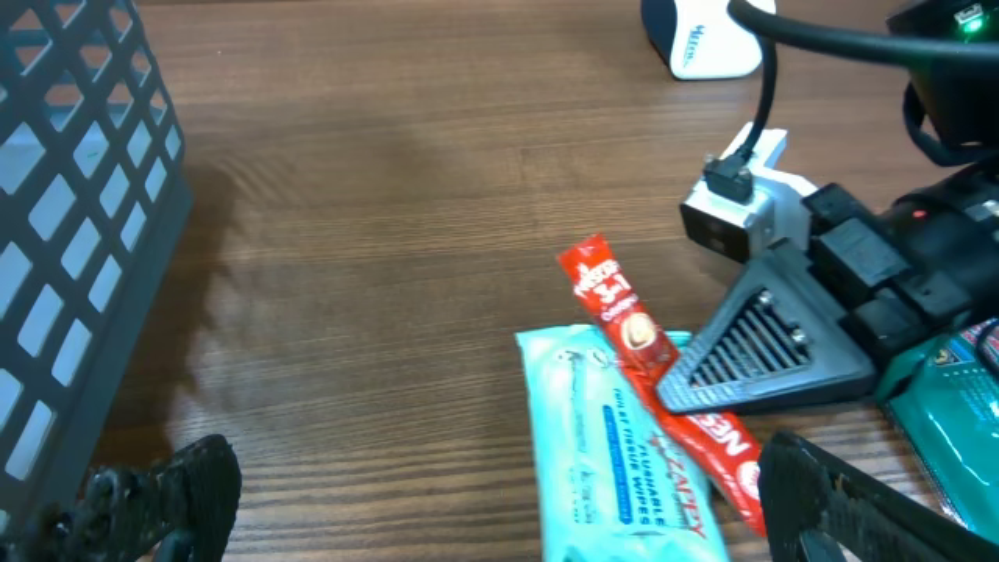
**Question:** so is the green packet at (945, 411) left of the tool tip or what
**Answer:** no

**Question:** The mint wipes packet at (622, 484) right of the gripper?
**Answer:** yes

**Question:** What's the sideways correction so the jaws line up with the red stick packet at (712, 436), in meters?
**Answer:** right 0.088 m

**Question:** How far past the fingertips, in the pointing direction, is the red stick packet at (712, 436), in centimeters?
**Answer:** 8.8 cm

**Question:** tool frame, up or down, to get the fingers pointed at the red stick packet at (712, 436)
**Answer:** down

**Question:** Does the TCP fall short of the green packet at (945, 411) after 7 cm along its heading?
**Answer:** yes

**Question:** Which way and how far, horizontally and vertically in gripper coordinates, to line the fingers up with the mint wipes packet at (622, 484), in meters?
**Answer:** right 0.049 m, down 0.089 m

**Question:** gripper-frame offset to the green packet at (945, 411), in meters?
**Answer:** right 0.208 m, down 0.085 m, forward 0.114 m

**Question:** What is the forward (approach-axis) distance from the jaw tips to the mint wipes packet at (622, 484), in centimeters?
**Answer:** 7.4 cm

